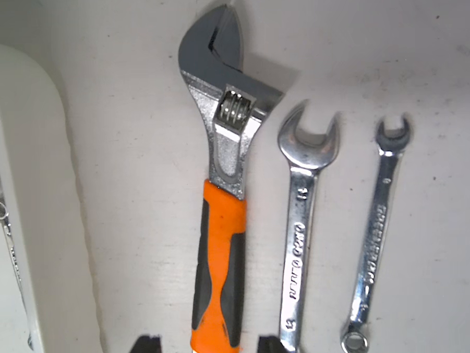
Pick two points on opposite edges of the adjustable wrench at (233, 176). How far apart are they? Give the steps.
Physical size ≈ 15.5 cm
Edge pixels: (227, 5), (240, 325)
Size in pixels = √((240 - 227)² + (325 - 5)²) = 320 px
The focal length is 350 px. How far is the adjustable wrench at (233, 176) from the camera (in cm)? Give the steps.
Depth = focal length × physical size / size in pixels = 350 × 15.5 / 320 = 17.0 cm
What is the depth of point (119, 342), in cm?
22.2
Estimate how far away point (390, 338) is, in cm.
18.6
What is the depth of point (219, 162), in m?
0.180
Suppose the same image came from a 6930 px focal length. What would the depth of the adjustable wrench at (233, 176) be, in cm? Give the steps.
Depth = focal length × physical size / size in pixels = 6930 × 15.5 / 320 = 335.7 cm
